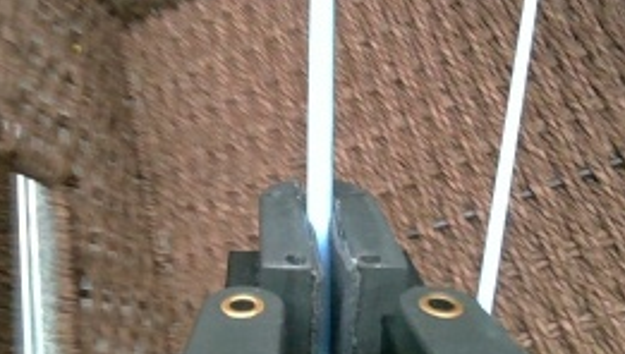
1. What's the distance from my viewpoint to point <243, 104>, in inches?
Close to 10.2 inches.
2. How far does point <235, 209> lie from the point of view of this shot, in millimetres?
The camera is 236 millimetres from point <235, 209>.
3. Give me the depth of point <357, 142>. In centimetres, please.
Roughly 23.8 centimetres.
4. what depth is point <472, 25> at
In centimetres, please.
Approximately 24.8 centimetres.
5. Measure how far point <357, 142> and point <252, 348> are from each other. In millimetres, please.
Roughly 182 millimetres in a straight line.
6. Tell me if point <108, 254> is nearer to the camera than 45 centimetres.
yes
